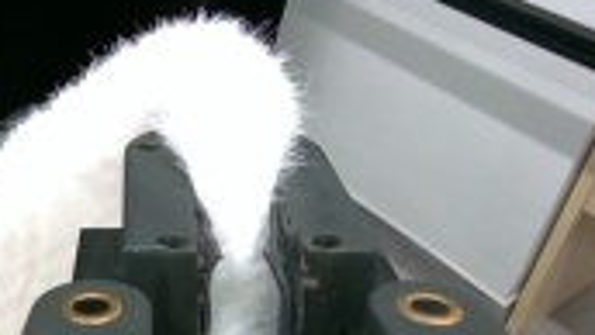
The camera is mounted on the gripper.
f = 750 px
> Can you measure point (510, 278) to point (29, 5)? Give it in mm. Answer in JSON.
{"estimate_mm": 1106}
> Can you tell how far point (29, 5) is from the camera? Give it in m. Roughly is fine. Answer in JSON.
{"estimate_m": 1.50}
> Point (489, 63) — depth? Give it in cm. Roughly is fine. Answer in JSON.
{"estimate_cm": 144}
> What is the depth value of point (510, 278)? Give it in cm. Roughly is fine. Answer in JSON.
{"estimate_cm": 155}
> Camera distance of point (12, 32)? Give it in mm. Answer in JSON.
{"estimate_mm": 1509}
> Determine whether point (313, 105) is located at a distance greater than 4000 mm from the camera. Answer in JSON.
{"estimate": false}
